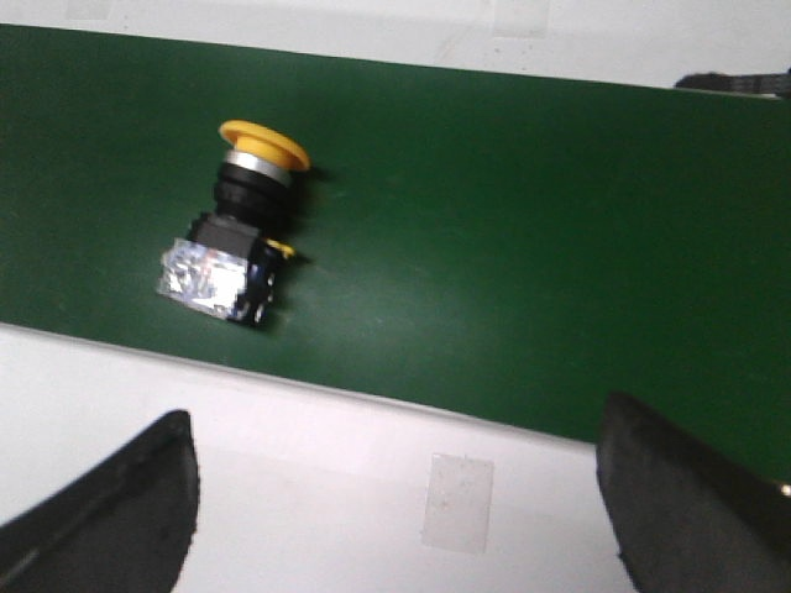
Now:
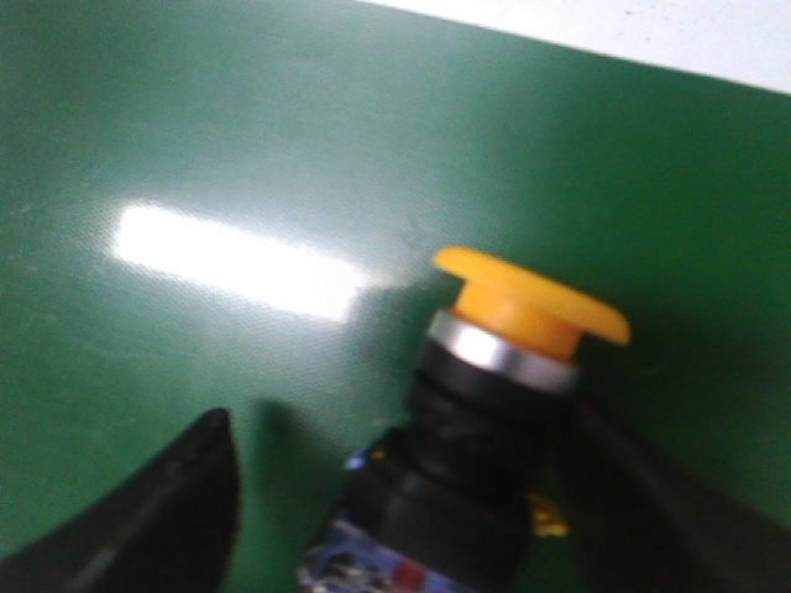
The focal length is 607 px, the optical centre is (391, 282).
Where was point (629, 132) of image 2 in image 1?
[504, 109]
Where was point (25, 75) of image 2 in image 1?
[199, 110]
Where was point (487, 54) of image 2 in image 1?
[431, 80]
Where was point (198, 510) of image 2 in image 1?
on the gripper
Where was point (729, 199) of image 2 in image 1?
[556, 135]
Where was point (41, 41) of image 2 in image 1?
[207, 93]
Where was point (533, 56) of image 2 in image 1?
[453, 78]
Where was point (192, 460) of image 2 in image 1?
on the gripper
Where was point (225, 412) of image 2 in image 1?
on the gripper
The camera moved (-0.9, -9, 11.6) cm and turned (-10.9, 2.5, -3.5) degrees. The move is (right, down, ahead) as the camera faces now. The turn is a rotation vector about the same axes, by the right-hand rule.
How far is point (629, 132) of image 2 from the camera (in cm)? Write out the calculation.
Same point in image 1: (504, 109)
Lens distortion: small
Corrected for the turn = (504, 109) rotated by (10.9, -2.5, 3.5) degrees = (499, -15)
Disparity in y = -15 - 132 = -147 px
Pixels from centre = -15 - 282 = -297 px
Depth = (focal length * move down - pixels from centre * move ahead) / disparity = (607 * (-9) - (-297) * 11.6) / (-147) = (-5463 - (-3445.2)) / (-147) = -2017.8 / (-147) = 13.7 cm
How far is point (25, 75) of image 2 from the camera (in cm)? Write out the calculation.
Same point in image 1: (199, 110)
Lens distortion: small
Corrected for the turn = (199, 110) rotated by (10.9, -2.5, 3.5) degrees = (168, -41)
Disparity in x = 168 - 25 = 143 px
Pixels from centre = 168 - 391 = -223 px
Depth = (focal length * move right - pixels from centre * move ahead) / disparity = (607 * (-0.9) - (-223) * 11.6) / 143 = (-546.3 - (-2586.8)) / 143 = 2040.5 / 143 = 14.3 cm
